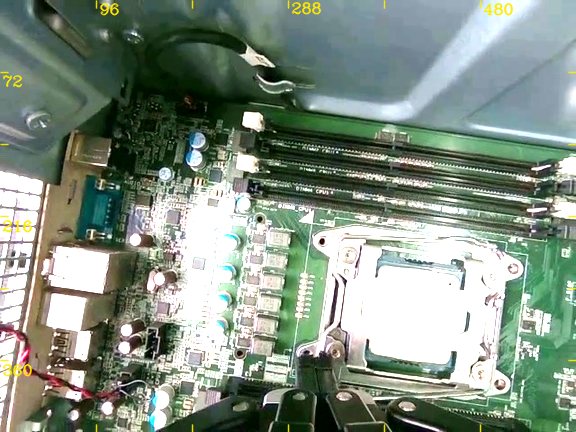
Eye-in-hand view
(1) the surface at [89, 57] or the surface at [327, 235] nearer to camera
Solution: surface at [89, 57]
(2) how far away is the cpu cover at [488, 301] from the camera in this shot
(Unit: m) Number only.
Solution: 0.168
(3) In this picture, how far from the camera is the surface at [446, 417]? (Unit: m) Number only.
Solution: 0.095
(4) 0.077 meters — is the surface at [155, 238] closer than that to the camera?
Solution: Nope.
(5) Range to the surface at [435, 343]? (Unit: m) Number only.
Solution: 0.165
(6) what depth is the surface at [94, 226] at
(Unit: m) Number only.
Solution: 0.171
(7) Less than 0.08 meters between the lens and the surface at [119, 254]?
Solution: Nope.
